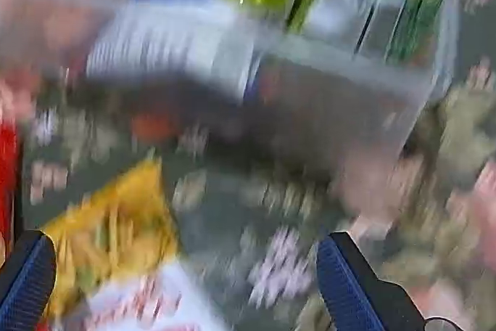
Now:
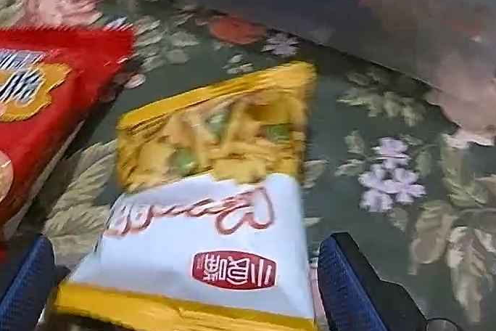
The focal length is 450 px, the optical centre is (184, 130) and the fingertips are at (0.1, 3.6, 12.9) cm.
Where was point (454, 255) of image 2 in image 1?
out of view
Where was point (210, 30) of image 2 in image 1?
[131, 126]
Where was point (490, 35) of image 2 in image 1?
[385, 133]
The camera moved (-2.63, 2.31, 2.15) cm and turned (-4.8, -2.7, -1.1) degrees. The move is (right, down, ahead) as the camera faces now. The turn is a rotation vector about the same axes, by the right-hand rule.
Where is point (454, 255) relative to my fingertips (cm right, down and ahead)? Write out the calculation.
Same point in image 1: out of view, so can't triangulate
Depth ~ 11.5 cm
Right of the camera ~ 8.2 cm
Down from the camera ~ 3.8 cm
From the fingertips = (right, down, depth) - fingertips = (8.2, 3.8, 11.5) - (0.1, 3.6, 12.9) = (8.1, 0.2, -1.4) cm
Would closing now pinch that exact spot? no
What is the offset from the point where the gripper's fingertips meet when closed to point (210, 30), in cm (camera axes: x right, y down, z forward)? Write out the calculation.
Same point in image 1: (131, 126)
Lens distortion: small
With the camera's turn undone = (131, 126) rotated by (4.8, 2.7, 1.1) degrees = (153, 87)
Disparity in x = 153 - 210 = -57 px
Pixels from centre = 153 - 184 = -31 px
Depth = (focal length * move right - pixels from centre * move ahead) / disparity = (450 * (-2.63) - (-31) * 2.15) / (-57) = (-1183.5 - (-66.65)) / (-57) = -1116.85 / (-57) = 19.6 cm
Right of the camera = (x - centre x) * depth / focal length = (210 - 184) * 19.6 / 450 = 1.1 cm
Down from the camera = (y - centre y) * depth / focal length = (30 - 130) * 19.6 / 450 = -4.4 cm
From the fingertips = (right, down, depth) - fingertips = (1.1, -4.4, 19.6) - (0.1, 3.6, 12.9) = (1.0, -8.0, 6.7) cm
Would closing now pinch that exact spot? no
